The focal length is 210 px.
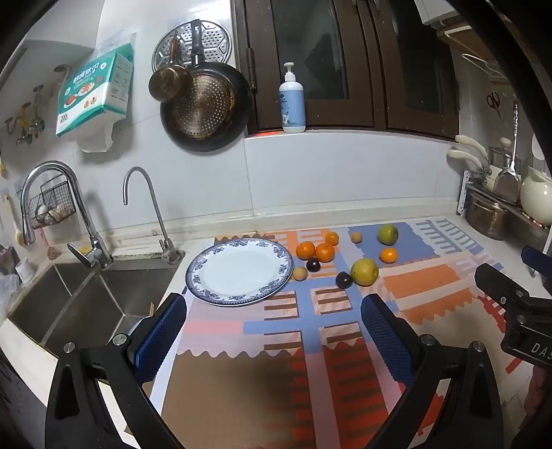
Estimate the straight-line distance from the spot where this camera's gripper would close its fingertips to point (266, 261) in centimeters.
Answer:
30.8

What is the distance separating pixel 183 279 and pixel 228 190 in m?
0.249

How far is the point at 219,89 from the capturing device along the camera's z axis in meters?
0.364

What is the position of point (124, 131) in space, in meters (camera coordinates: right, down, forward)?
(-0.408, -0.283, 0.422)

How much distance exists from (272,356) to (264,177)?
0.402m

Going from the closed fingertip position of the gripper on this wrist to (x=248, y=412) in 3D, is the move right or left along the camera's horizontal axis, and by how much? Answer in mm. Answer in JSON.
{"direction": "left", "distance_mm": 28}

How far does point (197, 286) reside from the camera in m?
0.372

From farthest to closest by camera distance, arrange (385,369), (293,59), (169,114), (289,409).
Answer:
(293,59), (169,114), (385,369), (289,409)

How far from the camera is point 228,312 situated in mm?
325

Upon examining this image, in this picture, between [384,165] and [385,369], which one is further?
[384,165]

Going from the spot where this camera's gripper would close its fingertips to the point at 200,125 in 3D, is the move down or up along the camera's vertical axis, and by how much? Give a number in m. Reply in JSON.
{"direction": "up", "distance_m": 0.277}

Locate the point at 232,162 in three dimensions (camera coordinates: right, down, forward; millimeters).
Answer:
(-100, -176, 492)

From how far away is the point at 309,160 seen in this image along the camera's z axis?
1.620 ft

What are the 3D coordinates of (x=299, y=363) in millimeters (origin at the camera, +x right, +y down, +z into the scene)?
(33, 165, 235)

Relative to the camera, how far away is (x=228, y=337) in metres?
0.281

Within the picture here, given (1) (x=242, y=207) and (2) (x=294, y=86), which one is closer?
(2) (x=294, y=86)

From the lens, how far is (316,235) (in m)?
0.515

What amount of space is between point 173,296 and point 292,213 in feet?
1.551

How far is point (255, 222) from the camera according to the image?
1.822 ft

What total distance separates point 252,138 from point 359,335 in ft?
1.499

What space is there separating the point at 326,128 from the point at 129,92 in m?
0.553

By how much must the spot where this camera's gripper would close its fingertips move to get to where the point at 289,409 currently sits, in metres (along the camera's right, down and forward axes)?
(0.018, 0.163, 0.049)

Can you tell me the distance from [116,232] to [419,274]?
844 millimetres

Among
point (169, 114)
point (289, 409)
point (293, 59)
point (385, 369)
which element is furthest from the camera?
point (293, 59)

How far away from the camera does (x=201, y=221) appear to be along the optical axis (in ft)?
1.824

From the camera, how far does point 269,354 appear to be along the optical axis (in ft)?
0.825
